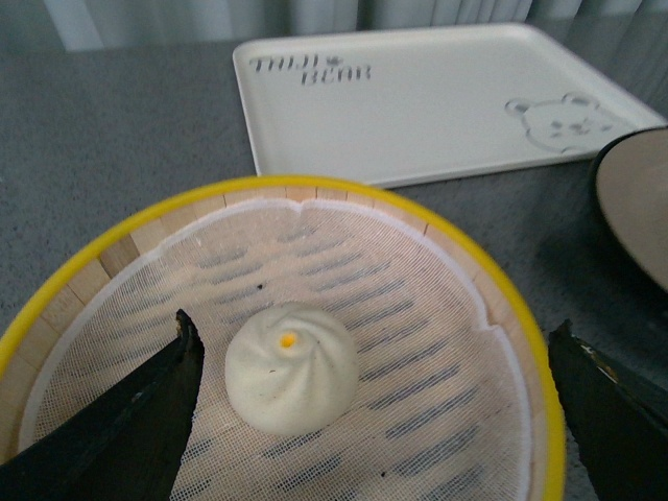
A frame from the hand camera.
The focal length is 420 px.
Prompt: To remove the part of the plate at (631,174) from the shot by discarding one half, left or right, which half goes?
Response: right

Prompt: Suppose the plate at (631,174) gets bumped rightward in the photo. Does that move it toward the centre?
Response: no

